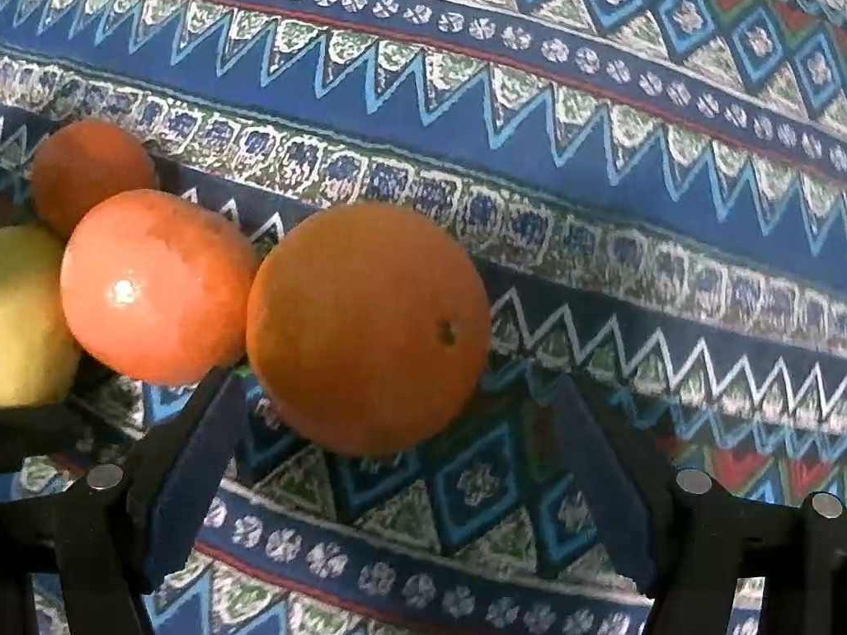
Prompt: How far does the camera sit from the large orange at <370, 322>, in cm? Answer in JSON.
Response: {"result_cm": 11.1}

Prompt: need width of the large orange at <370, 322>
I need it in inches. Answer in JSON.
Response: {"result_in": 2.3}

